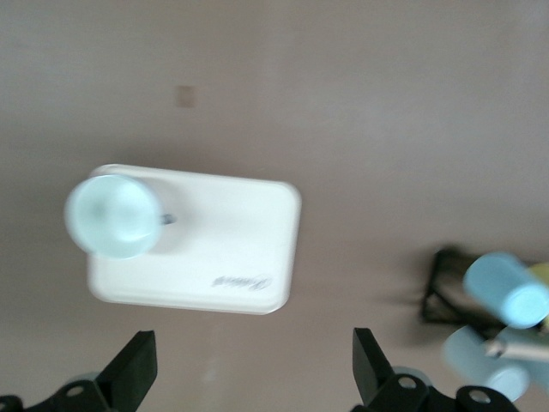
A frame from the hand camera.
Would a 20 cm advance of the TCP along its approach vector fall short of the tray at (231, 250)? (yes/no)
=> yes
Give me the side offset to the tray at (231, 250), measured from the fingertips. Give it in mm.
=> About 64 mm left.
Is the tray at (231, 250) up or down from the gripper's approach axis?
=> It's down in the gripper's frame.
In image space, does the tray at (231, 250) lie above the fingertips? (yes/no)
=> Yes.
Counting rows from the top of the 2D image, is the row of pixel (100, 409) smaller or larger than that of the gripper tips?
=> The row number is larger for pixel (100, 409).
